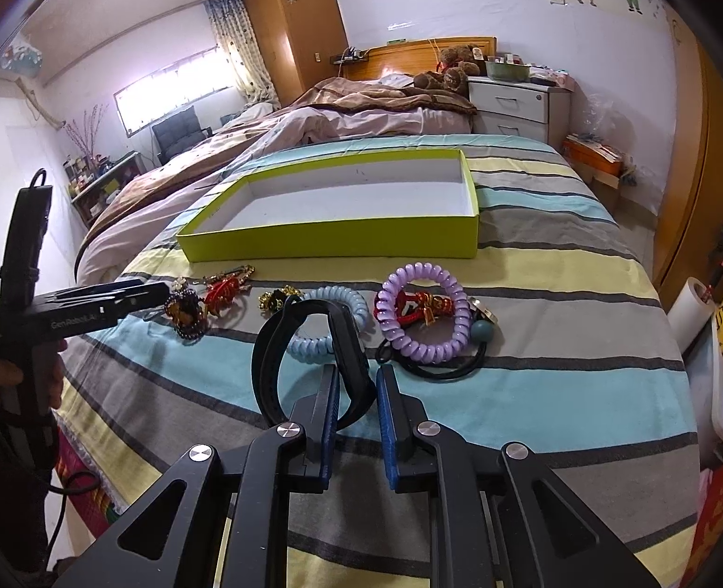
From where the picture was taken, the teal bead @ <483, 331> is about 13.8 cm away.
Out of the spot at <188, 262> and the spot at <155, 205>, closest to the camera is the spot at <188, 262>.
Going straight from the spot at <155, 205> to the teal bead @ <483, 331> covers 87.2 cm.
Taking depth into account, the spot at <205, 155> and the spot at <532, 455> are 154.9 cm apart.
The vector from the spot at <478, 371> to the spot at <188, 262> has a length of 29.1 cm.
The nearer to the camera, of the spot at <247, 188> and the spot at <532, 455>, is the spot at <532, 455>.
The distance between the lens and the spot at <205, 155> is 115.5 cm.
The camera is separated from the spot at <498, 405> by 11.7 cm.
